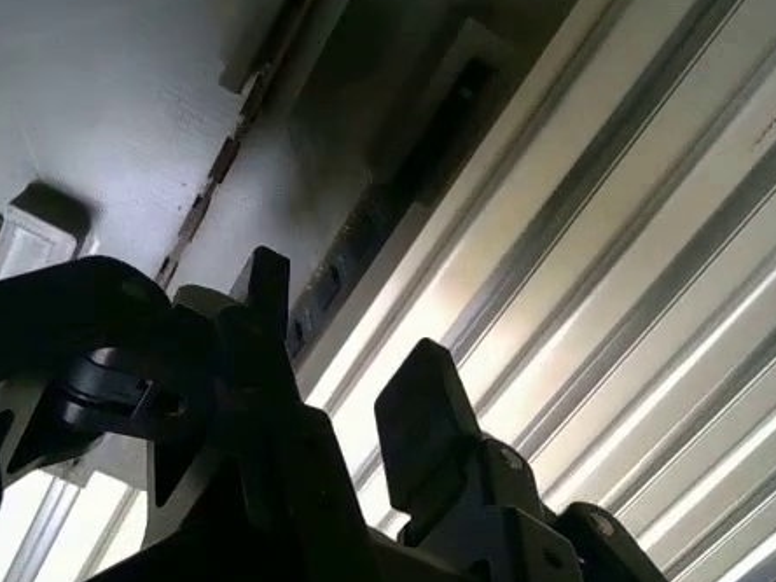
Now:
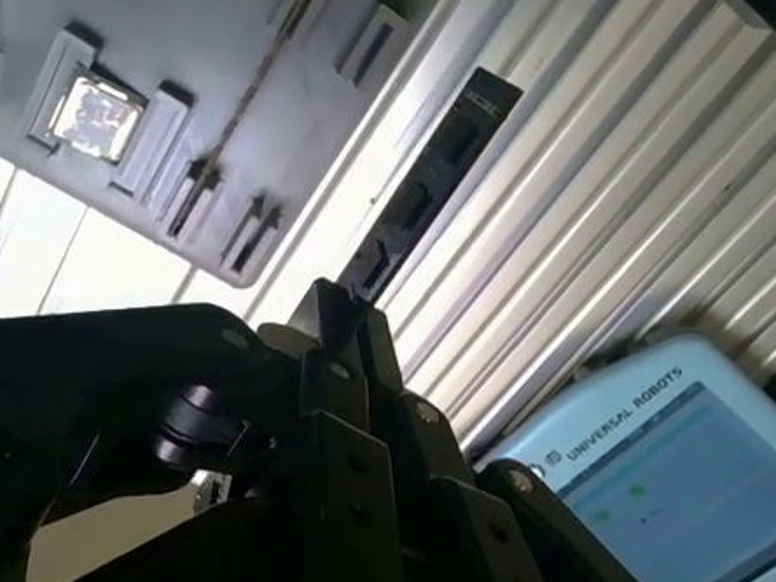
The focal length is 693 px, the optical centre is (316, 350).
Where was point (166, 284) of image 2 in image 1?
[82, 507]
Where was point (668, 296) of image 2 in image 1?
out of view
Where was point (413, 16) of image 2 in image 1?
[523, 41]
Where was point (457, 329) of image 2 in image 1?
hidden
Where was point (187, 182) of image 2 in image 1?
hidden
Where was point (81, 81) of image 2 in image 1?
out of view
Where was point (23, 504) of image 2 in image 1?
on the gripper
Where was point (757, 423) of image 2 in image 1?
out of view
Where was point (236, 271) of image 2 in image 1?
hidden
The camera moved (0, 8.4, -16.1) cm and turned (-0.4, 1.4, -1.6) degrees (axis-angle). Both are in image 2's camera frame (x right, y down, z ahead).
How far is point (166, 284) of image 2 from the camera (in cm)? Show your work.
Match in image 1: (82, 507)
Lens distortion: small
With the camera's turn undone = (82, 507) rotated by (0.4, -1.4, 1.6) degrees = (59, 496)
Parallax in y = 496 - 284 = 212 px
Pixels from centre = 496 - 350 = 146 px
Depth = (focal length * move down - pixels from centre * move ahead) / parallax = (693 * 8.4 - 146 * (-16.1)) / 212 = (5821.2 - (-2350.6)) / 212 = 8171.8 / 212 = 38.5 cm
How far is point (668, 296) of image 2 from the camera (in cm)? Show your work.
Match in image 1: out of view, so can't triangulate
Depth: about 39.2 cm
